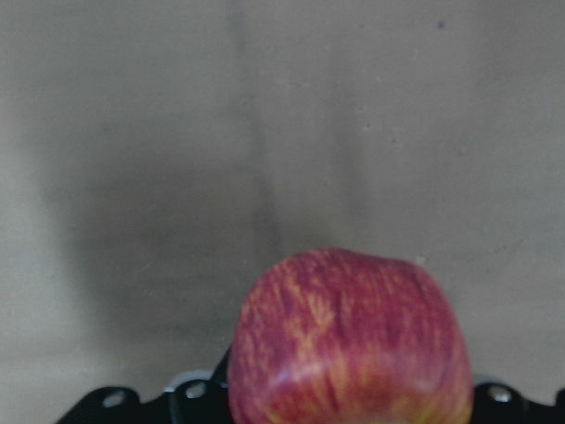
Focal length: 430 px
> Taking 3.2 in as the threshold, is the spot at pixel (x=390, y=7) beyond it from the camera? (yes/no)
yes
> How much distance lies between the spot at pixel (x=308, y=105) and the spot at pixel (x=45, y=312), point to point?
4.8 in
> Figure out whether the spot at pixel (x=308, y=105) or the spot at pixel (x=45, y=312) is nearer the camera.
the spot at pixel (x=308, y=105)
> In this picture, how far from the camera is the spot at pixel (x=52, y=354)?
6.6 in
